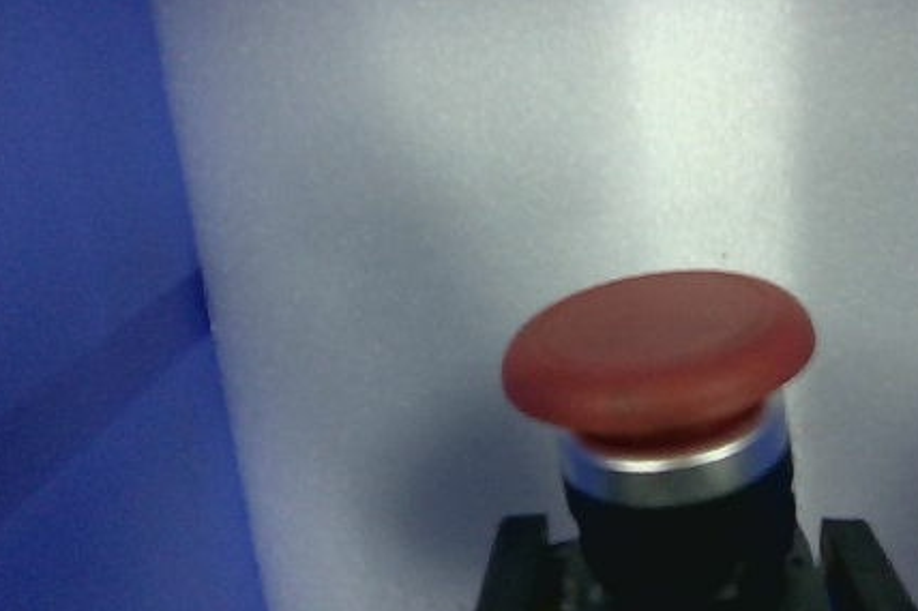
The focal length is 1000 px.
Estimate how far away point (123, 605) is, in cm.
13.3
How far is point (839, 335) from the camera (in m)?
0.166
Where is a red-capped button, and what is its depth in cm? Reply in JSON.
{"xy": [663, 359], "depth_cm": 13.3}
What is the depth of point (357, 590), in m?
0.177
